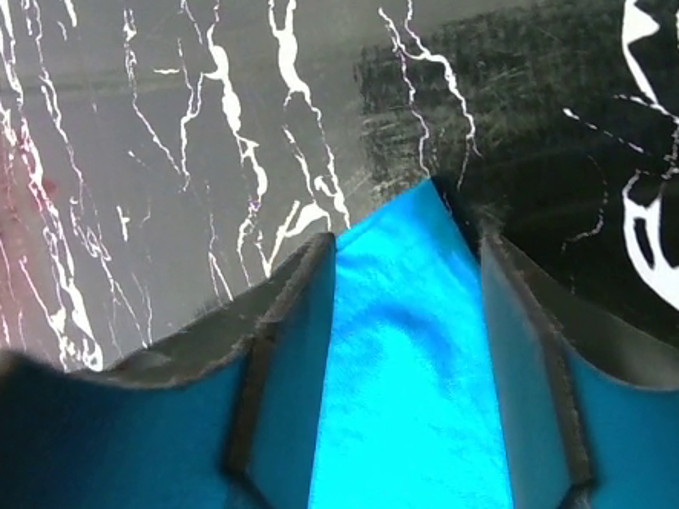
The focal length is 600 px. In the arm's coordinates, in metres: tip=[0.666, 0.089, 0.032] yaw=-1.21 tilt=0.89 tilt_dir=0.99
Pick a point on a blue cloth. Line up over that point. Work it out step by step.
Blue cloth: at (410, 449)
Where the gripper would land: (431, 233)
Gap right in the image: about -0.011 m
Gap up in the image: about -0.071 m
Image right, in the arm's axes = (cos(yaw), sin(yaw)) = (cos(-1.21), sin(-1.21)) = (0.353, -0.936)
Image up, in the arm's axes = (-sin(yaw), cos(yaw)) = (0.936, 0.353)
Move = gap right * image right + gap up * image up = -0.011 * (0.353, -0.936) + (-0.071) * (0.936, 0.353) = (-0.070, -0.015) m
New position = tip + move = (0.666, 0.089) + (-0.070, -0.015) = (0.596, 0.074) m
Distance to move = sqrt((-0.070)^2 + (-0.015)^2) = 0.072 m
Lined up to begin with (within 0.02 m)? 0.072 >= 0.02, so no
